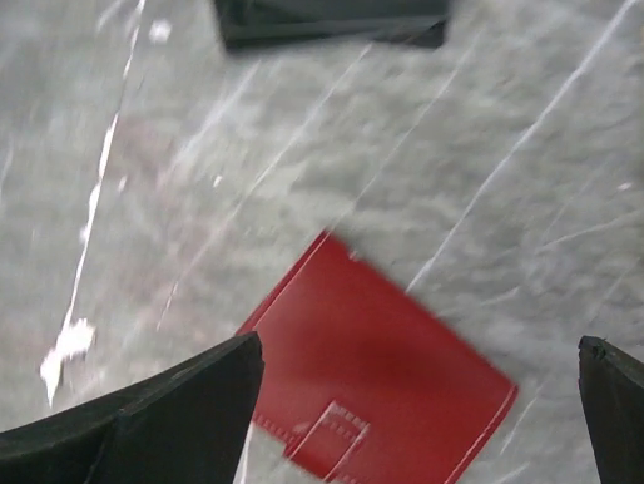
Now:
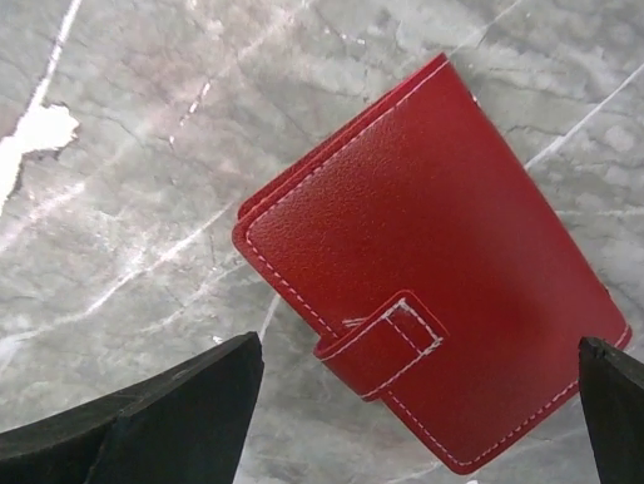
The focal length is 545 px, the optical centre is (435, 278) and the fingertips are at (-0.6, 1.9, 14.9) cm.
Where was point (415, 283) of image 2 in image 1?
[339, 391]
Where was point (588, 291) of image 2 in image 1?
[473, 367]
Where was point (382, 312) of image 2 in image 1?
[320, 417]
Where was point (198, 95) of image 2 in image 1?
[171, 293]
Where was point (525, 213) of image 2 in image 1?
[408, 323]
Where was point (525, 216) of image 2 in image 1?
[408, 325]
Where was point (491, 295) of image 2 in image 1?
[397, 386]
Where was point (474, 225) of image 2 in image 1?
[371, 340]
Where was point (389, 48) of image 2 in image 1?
[292, 231]
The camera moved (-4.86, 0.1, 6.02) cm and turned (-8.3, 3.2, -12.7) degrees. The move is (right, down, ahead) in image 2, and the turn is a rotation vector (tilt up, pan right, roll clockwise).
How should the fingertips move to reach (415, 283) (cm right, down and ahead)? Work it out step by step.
Same point in image 1: (339, 391)
Lens distortion: small
With the camera's turn undone = (339, 391) rotated by (8.3, -3.2, 12.7) degrees = (295, 285)
Shift in x = 295 - 415 = -120 px
Pixels from centre = 295 - 435 = -140 px
Depth = (focal length * move right - pixels from centre * move ahead) / shift = (545 * (-4.86) - (-140) * 6.02) / (-120) = (-2648.7 - (-842.8)) / (-120) = -1805.9 / (-120) = 15.0 cm
Right of the camera = (x - centre x) * depth / focal length = (415 - 435) * 15.0 / 545 = -0.6 cm
Down from the camera = (y - centre y) * depth / focal length = (283 - 278) * 15.0 / 545 = 0.1 cm
Offset = (right, down, depth) - fingertips = (-0.6, 0.1, 15.0) - (-0.6, 1.9, 14.9) = (0.0, -1.8, 0.1) cm
Would closing now pinch that exact spot? maybe
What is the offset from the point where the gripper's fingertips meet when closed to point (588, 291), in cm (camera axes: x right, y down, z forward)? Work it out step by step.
Same point in image 1: (473, 367)
Lens distortion: small
With the camera's turn undone = (473, 367) rotated by (8.3, -3.2, 12.7) degrees = (431, 291)
Shift in x = 431 - 588 = -157 px
Pixels from centre = 431 - 435 = -4 px
Depth = (focal length * move right - pixels from centre * move ahead) / shift = (545 * (-4.86) - (-4) * 6.02) / (-157) = (-2648.7 - (-24.08)) / (-157) = -2624.62 / (-157) = 16.7 cm
Right of the camera = (x - centre x) * depth / focal length = (588 - 435) * 16.7 / 545 = 4.7 cm
Down from the camera = (y - centre y) * depth / focal length = (291 - 278) * 16.7 / 545 = 0.4 cm
Offset = (right, down, depth) - fingertips = (4.7, 0.4, 16.7) - (-0.6, 1.9, 14.9) = (5.3, -1.5, 1.8) cm
Would closing now pinch that exact spot? no
